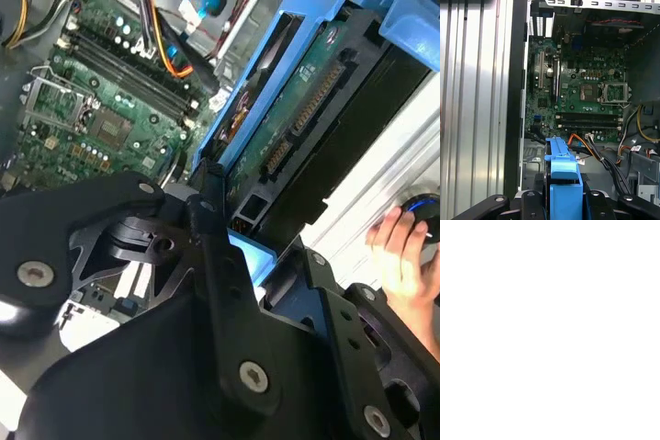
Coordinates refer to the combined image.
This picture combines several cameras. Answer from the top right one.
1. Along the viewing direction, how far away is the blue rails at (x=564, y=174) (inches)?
4.6
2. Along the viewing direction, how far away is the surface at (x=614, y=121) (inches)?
17.1
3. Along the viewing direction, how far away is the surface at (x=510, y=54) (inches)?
11.1
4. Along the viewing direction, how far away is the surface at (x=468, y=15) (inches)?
18.0
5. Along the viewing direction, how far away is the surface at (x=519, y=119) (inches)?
11.0
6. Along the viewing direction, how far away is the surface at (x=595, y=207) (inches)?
3.7
